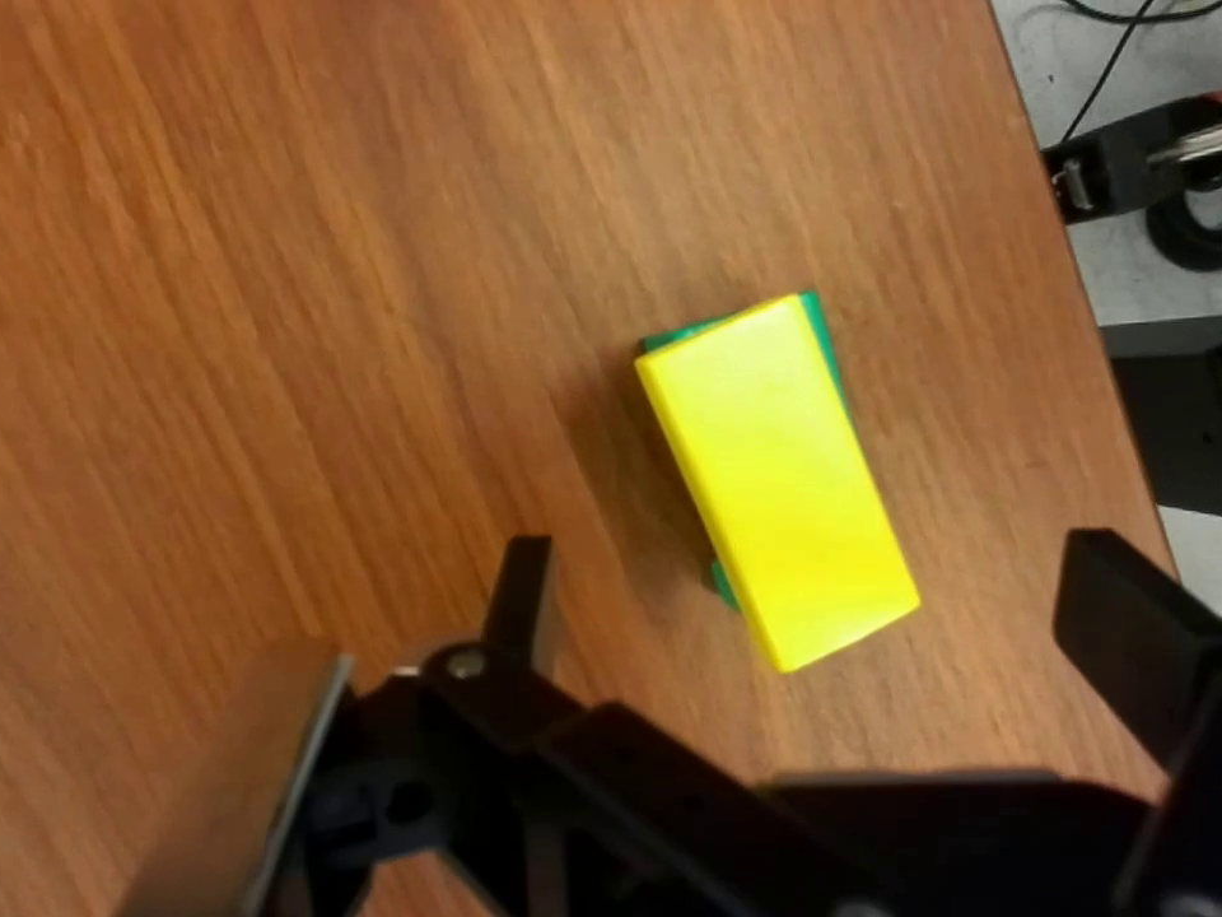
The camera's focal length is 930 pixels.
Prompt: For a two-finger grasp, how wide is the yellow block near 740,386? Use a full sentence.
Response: A grasp on the yellow block near 740,386 requires a jaw opening of about 2.9 cm.

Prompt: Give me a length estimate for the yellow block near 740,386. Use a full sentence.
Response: In real life, the yellow block near 740,386 is about 5.8 cm long.

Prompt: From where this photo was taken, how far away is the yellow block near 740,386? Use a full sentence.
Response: The yellow block near 740,386 sits 15.3 cm from the camera.

